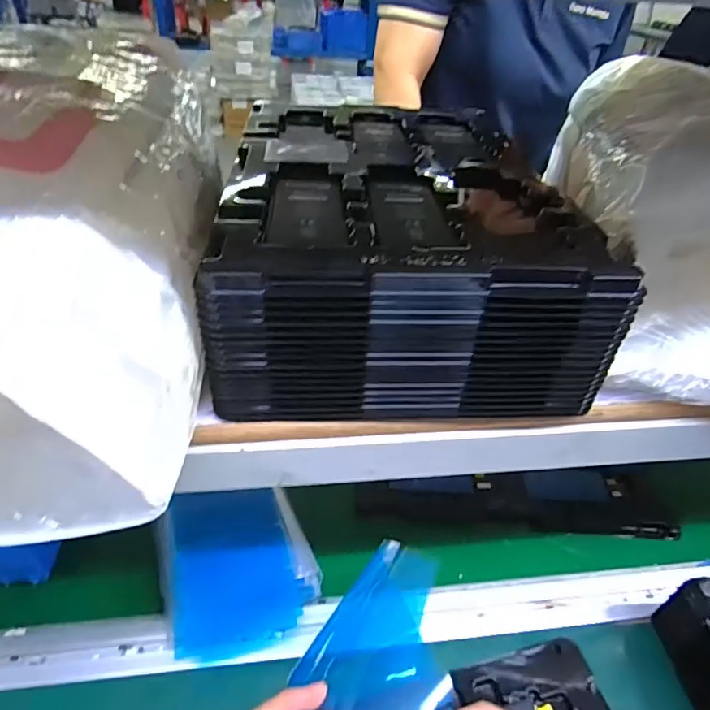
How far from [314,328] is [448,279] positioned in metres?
0.07

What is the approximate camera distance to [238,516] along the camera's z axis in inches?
18.03

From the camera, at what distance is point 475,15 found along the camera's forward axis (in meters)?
0.76

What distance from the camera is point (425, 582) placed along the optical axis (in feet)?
1.44

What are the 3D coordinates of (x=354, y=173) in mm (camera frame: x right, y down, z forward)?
(0, -125, 351)

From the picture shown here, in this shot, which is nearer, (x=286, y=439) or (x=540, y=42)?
(x=286, y=439)

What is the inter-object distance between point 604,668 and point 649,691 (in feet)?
0.13

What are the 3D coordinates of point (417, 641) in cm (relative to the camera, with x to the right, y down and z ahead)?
(5.1, 23.0, 40.9)

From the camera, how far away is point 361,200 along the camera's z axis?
32.6 centimetres

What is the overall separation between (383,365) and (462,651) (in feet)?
0.90

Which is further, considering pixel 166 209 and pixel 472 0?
pixel 472 0

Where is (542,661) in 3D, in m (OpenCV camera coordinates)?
(0.150, 0.246, 0.409)

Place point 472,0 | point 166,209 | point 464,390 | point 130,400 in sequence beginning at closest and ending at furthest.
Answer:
point 130,400 < point 166,209 < point 464,390 < point 472,0

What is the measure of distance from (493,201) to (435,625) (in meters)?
0.34

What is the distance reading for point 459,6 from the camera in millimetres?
761

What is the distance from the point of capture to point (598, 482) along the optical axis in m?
0.56

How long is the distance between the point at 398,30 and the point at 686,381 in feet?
2.27

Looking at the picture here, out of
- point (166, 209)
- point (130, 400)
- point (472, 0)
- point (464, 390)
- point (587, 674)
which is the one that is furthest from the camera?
point (472, 0)

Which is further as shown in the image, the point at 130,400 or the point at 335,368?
the point at 335,368

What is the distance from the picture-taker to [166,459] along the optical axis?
244 mm

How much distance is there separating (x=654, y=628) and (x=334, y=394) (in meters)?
0.38

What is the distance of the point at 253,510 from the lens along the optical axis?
1.524ft

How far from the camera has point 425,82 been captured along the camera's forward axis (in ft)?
2.73
